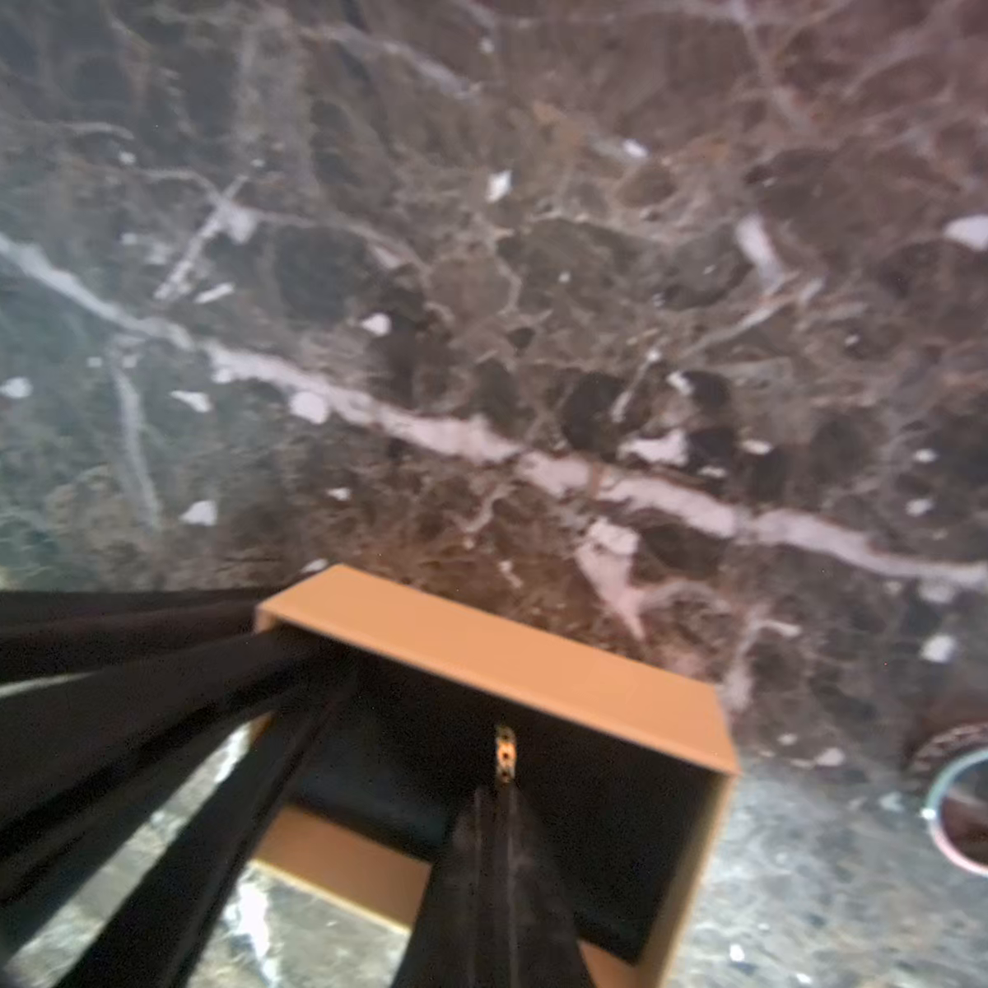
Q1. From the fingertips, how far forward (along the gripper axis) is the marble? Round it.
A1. ~0.03 metres

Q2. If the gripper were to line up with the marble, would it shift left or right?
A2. right

